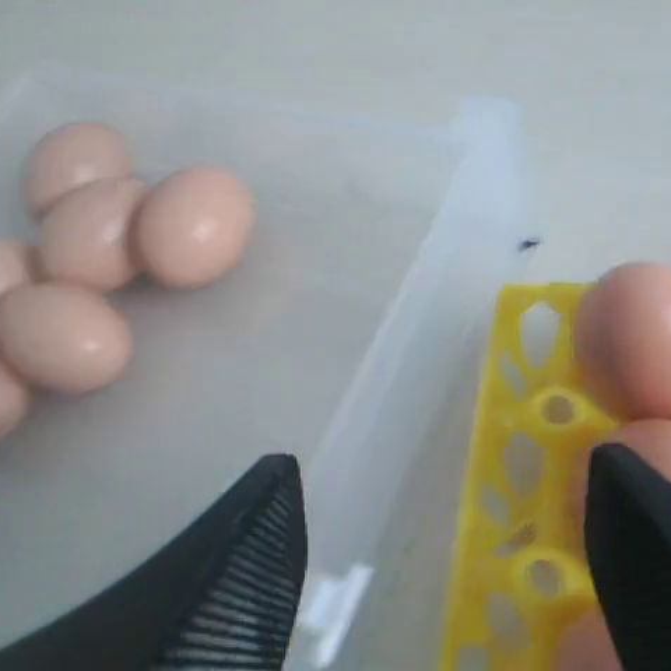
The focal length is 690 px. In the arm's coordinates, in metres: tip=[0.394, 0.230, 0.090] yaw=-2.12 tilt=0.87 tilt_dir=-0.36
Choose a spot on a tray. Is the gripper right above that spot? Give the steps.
Tray: pixel (501, 460)
Where the gripper would land: (493, 567)
Gap right in the image ≈ 0.003 m
Gap up in the image ≈ 0.029 m
Image right, in the arm's axes = (cos(yaw), sin(yaw)) = (cos(-2.12), sin(-2.12)) = (-0.522, -0.853)
Image up, in the arm's axes = (-sin(yaw), cos(yaw)) = (0.853, -0.522)
Move = gap right × image right + gap up × image up = 0.003 × (-0.522, -0.853) + 0.029 × (0.853, -0.522) = (0.023, -0.018) m
Target = tip + move = (0.394, 0.230) + (0.023, -0.018) = (0.417, 0.212) m
Distance to move = √(0.023² + (-0.018)²) = 0.029 m
Lined up (within 0.02 m)? 0.029 ≥ 0.02, so no
